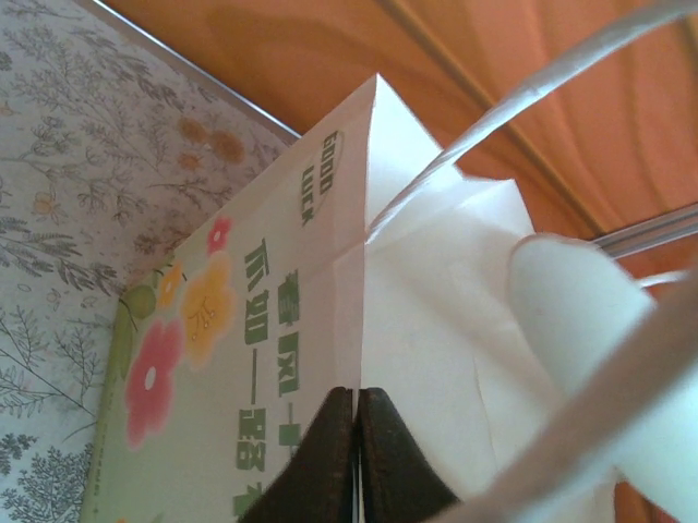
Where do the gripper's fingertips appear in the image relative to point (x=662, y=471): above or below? above
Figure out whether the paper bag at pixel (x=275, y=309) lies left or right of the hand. left
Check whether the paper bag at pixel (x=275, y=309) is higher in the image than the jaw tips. yes
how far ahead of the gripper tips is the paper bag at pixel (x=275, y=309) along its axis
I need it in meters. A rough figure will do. roughly 0.06 m
